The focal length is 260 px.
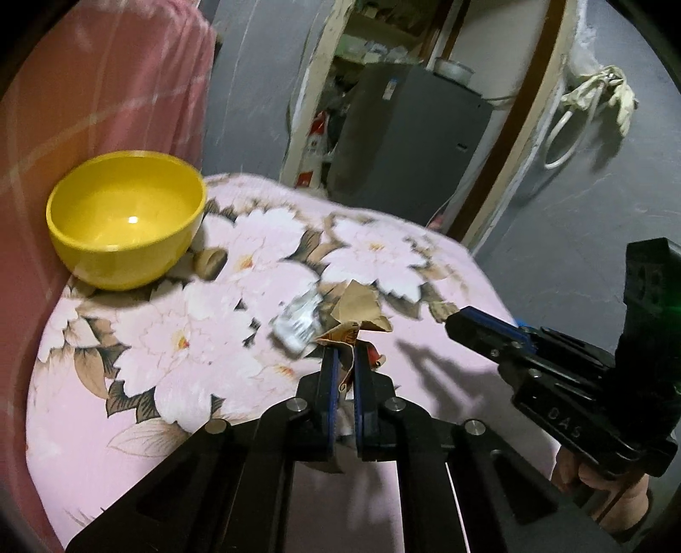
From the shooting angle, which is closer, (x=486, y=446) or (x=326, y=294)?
(x=486, y=446)

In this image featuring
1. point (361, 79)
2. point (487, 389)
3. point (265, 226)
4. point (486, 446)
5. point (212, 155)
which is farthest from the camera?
point (361, 79)

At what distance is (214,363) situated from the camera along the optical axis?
14.3 centimetres

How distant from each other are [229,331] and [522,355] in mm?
180

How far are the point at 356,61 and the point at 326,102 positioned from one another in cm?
41.6

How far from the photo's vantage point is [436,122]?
34.58 inches

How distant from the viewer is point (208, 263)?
190 millimetres

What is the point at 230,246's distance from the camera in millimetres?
211

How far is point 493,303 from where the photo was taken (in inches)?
10.41

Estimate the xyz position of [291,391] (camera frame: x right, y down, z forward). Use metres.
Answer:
(-0.031, 0.065, 0.149)

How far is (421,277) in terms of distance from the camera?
24.5 centimetres

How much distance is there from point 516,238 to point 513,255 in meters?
0.064

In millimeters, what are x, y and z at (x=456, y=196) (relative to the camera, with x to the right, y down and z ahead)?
(559, -437, 1130)

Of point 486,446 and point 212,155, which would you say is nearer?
point 486,446

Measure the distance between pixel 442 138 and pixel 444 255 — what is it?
94.0 cm

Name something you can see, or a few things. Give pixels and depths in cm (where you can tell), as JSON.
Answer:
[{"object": "yellow bowl", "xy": [124, 221], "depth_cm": 17.8}, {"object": "grey fridge", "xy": [409, 141], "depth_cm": 92.3}, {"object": "pink floral tablecloth", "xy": [141, 426], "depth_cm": 9.2}, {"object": "crumpled red-and-brown wrapper", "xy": [347, 338], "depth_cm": 12.4}, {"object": "brown paper scrap", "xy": [360, 304], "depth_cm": 14.6}, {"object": "silver foil wrapper", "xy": [298, 319]}]

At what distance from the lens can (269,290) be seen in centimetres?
19.8

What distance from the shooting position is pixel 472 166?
1.052m
